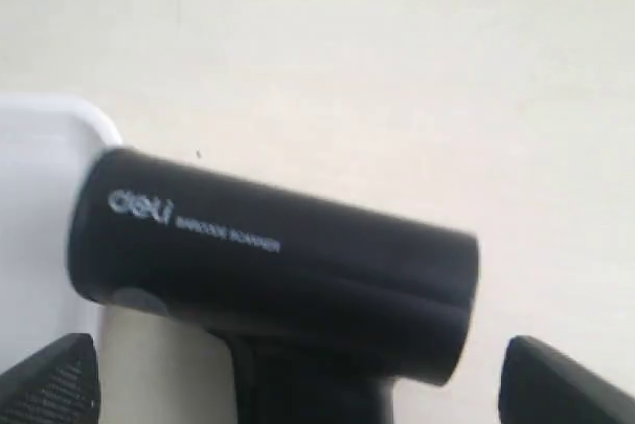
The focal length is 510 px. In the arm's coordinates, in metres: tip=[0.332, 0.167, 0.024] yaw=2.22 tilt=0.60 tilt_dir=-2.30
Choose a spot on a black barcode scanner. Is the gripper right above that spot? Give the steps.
Black barcode scanner: pixel (334, 300)
Going straight down, the gripper lands at: (311, 370)
Gap right in the image ~ 0.007 m
Gap up in the image ~ 0.017 m
Image right, in the arm's axes = (cos(yaw), sin(yaw)) = (cos(2.22), sin(2.22)) = (-0.605, 0.797)
Image up, in the arm's axes = (-sin(yaw), cos(yaw)) = (-0.797, -0.605)
Move = gap right * image right + gap up * image up = 0.007 * (-0.605, 0.797) + 0.017 * (-0.797, -0.605) = (-0.018, -0.005) m
New position = tip + move = (0.332, 0.167) + (-0.018, -0.005) = (0.314, 0.162) m
Distance to move = sqrt((-0.018)**2 + (-0.005)**2) = 0.019 m
Lined up (within 0.02 m)? 0.019 < 0.02, so yes
